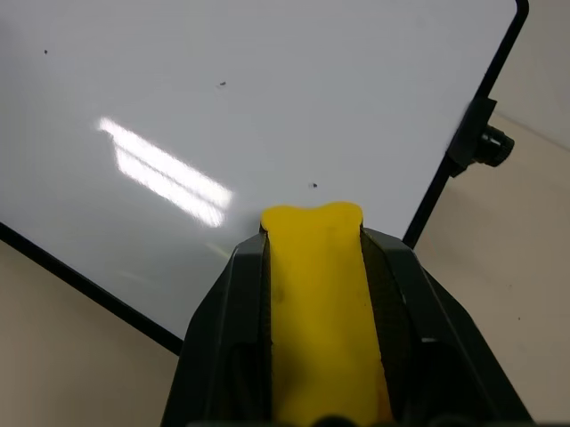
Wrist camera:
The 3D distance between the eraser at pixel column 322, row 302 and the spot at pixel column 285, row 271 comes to 13 mm.
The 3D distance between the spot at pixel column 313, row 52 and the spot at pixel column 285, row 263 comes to 93 mm.
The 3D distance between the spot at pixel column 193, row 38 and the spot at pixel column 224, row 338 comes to 124 mm.
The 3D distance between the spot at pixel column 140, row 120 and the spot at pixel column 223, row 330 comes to 97 mm.
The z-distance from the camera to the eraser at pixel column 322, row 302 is 91 mm.
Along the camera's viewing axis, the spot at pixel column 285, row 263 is 97 mm out.
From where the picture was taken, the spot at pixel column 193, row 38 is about 141 mm away.
